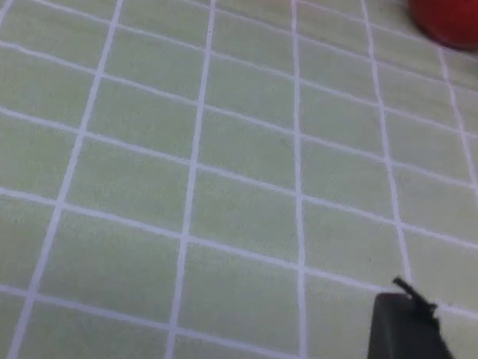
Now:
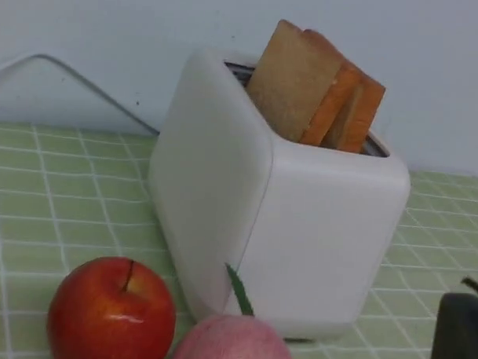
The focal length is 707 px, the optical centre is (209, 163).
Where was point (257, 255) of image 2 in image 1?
out of view
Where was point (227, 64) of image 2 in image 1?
out of view
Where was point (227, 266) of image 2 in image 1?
out of view
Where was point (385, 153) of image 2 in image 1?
out of view
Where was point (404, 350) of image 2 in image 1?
out of view
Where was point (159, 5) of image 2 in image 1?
out of view
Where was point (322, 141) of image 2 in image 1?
out of view
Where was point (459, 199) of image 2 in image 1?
out of view
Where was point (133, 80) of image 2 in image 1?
out of view
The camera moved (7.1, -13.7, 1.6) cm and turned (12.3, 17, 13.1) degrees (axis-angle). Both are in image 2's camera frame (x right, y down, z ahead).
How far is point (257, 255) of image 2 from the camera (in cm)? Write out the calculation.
Same point in image 1: out of view, so can't triangulate
Estimated depth: about 48.9 cm
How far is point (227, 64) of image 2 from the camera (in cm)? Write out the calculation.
Same point in image 1: out of view, so can't triangulate
Estimated depth: about 60.7 cm
